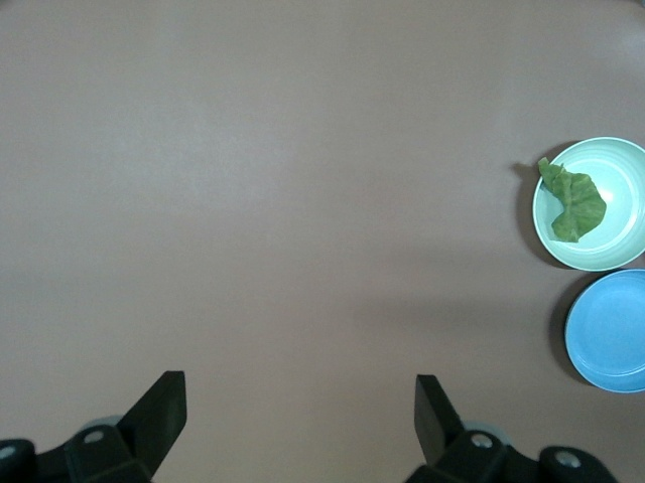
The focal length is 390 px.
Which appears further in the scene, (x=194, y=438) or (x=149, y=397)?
(x=194, y=438)

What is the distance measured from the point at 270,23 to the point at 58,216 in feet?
1.431

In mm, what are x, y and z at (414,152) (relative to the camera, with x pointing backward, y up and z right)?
(-587, 141, 134)

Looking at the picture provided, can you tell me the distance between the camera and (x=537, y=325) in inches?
24.22

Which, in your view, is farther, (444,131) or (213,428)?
(213,428)

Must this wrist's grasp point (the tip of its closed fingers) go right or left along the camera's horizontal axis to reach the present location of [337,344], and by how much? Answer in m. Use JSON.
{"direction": "right", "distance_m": 0.029}

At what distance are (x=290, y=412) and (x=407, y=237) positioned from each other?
1.107 ft

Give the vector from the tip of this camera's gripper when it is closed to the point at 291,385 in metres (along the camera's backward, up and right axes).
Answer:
(-0.463, -0.163, -0.044)

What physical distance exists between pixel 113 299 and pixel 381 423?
1.552 feet

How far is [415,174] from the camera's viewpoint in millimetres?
591

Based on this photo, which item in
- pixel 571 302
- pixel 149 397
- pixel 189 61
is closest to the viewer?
pixel 149 397

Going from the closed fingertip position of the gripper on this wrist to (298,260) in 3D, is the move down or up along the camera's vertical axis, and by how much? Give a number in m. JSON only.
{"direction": "up", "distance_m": 0.040}

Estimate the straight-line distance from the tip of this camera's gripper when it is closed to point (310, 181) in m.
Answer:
0.457

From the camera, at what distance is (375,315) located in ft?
2.015

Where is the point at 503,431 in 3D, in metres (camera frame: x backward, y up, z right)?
(-0.633, -0.304, 0.291)

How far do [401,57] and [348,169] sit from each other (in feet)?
0.593

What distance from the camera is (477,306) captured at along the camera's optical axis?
61.2 cm

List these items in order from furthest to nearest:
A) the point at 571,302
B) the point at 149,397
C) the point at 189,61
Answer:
the point at 571,302 → the point at 189,61 → the point at 149,397

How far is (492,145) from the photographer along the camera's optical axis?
0.586m

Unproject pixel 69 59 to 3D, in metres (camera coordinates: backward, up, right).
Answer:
(-0.574, 0.276, -0.380)

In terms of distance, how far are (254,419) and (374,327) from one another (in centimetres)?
24.7

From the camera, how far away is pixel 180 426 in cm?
14.4

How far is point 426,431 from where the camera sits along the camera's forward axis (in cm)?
13.2

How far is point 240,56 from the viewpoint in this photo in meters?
0.573

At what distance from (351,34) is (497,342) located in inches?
20.59

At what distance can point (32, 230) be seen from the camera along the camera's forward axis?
0.602m
